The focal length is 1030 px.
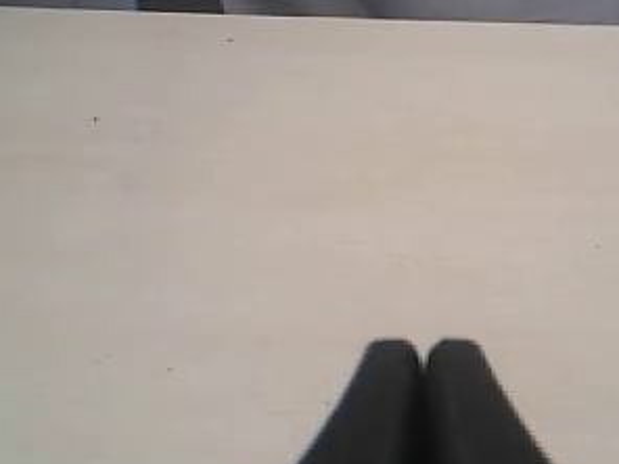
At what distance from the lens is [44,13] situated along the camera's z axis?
70.2 centimetres

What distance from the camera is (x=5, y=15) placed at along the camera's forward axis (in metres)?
0.70

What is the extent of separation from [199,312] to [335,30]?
286mm

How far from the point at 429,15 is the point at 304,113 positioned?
277 millimetres

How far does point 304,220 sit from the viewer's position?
0.48 m

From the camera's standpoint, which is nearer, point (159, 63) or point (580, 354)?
point (580, 354)

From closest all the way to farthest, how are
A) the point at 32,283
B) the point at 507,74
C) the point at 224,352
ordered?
the point at 224,352
the point at 32,283
the point at 507,74

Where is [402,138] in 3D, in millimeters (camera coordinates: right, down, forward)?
(49, -49, 539)

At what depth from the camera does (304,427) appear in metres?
0.38

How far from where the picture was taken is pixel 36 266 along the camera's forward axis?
1.529 feet

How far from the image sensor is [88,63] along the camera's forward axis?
63.4cm

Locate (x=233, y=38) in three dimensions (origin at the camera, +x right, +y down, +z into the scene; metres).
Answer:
(-0.049, -0.123, 0.657)

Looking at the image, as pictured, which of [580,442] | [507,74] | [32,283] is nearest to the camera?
[580,442]

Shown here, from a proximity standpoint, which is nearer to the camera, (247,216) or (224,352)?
(224,352)

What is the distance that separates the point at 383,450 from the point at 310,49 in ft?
1.84

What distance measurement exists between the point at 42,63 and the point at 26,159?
0.384 ft

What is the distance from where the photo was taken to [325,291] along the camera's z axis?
17.25 inches

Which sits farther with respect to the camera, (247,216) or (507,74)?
(507,74)

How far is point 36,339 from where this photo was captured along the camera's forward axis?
1.396 ft

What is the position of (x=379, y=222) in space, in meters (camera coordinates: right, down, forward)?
(0.032, -0.004, 0.477)

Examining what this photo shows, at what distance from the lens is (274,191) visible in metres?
0.50

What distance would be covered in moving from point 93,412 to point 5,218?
144 millimetres

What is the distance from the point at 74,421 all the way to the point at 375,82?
285 millimetres
